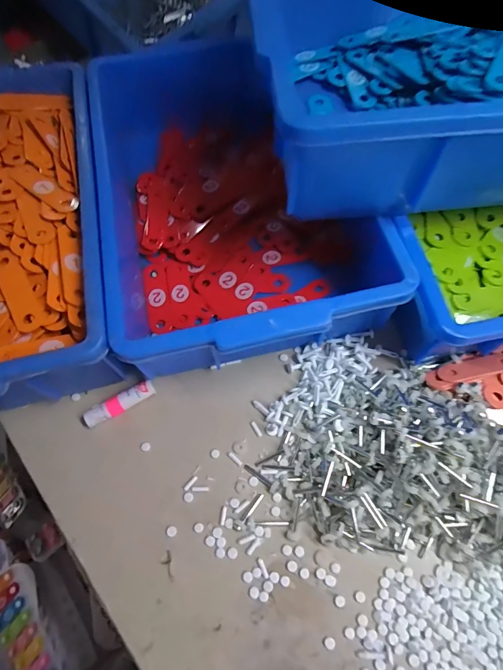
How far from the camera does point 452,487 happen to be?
299 millimetres

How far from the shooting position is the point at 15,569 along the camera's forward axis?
77.6 centimetres

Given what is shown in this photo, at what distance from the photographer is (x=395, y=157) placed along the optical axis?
10.57 inches

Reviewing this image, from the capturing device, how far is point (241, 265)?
410mm

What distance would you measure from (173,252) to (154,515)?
0.258 meters

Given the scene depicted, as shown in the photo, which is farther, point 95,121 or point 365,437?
point 95,121

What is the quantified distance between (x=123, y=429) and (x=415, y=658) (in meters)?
0.291

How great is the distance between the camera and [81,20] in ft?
1.539

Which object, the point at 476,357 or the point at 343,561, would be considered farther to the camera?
the point at 476,357

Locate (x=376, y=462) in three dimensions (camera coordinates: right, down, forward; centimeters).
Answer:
(10.4, 10.6, 31.4)

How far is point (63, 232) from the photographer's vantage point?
34.2cm

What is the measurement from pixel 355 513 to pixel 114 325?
0.237m

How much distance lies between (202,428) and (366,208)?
0.790 ft

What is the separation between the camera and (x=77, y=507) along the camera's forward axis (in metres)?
0.324

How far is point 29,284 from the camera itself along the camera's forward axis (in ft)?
1.086

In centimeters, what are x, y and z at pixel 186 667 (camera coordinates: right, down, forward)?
(-4.7, 24.2, 27.5)

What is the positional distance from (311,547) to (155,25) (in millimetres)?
695

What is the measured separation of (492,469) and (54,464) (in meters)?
0.368

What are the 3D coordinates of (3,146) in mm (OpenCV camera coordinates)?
(-253, -192, 384)

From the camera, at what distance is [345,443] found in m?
0.327

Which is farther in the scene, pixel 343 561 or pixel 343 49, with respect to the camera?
pixel 343 49
